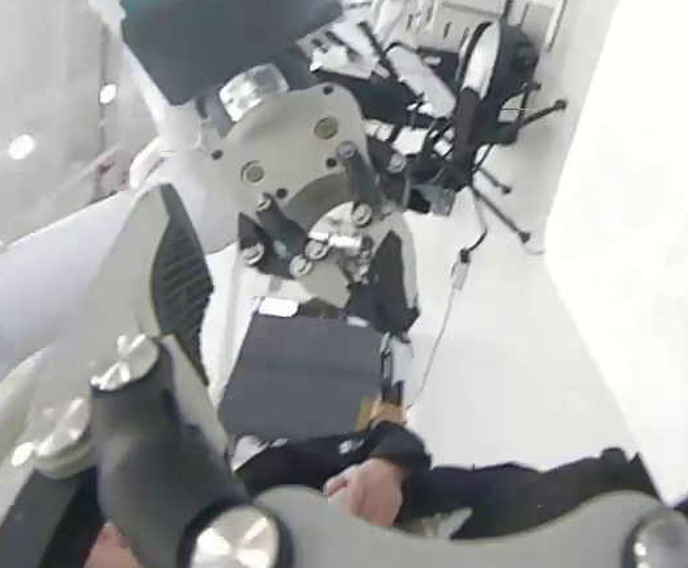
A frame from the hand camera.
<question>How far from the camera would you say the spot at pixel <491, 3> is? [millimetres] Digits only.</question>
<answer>3262</answer>
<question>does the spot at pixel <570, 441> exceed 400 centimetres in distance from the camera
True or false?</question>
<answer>false</answer>
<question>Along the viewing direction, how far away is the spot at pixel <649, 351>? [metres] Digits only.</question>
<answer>0.402</answer>
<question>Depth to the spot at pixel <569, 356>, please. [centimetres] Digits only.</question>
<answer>217.3</answer>
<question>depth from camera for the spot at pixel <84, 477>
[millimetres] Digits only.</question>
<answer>93</answer>
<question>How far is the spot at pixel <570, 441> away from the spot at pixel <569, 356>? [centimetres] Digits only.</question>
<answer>28.8</answer>
